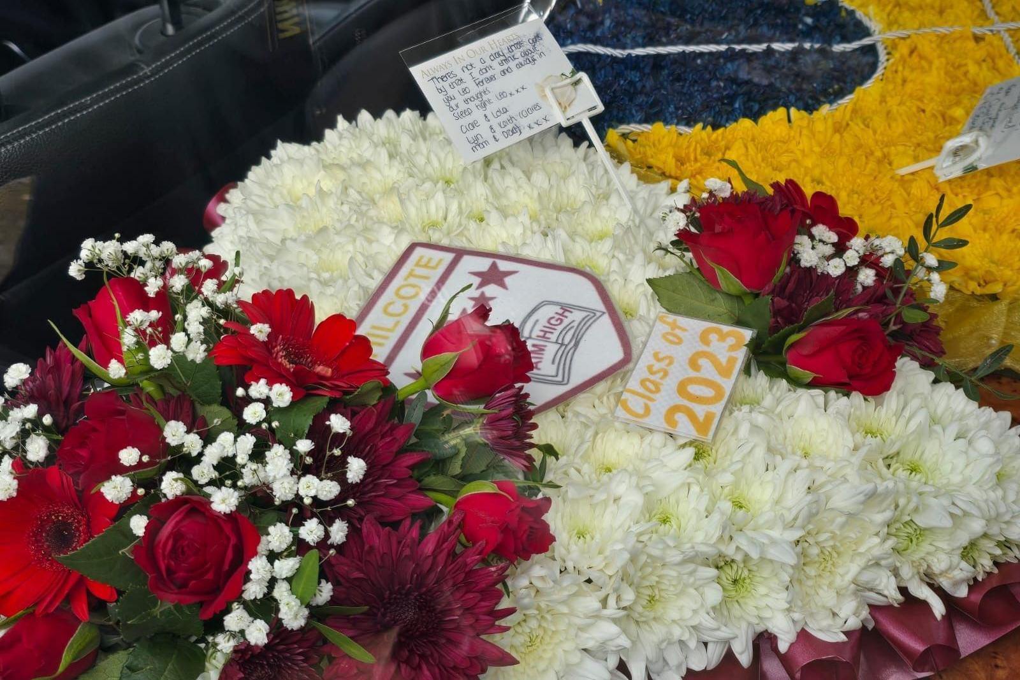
Question: From the camera, how far is the white chrysanthemum flower at (751, 605)? Give it in centimetres.
Answer: approx. 49.2 cm

Question: I'm curious how wide the handwritten note card at (499, 88) is. Give it in centimetres.
Answer: approx. 9.1 cm

Question: From the image, estimate how long the paper tag at (512, 295) really is. Give it in centimetres.
Answer: approx. 13.6 cm

Question: Would you mind estimating how wide the white card clip at (563, 108) is? Give it in centimetres.
Answer: approx. 2.8 cm

Question: i need the depth for the white card clip at (563, 108)
Give it in centimetres.
Answer: approx. 69.0 cm

Question: What distance is the paper tag at (512, 295) from the camera at? Give it in centimetres.
Answer: approx. 59.2 cm

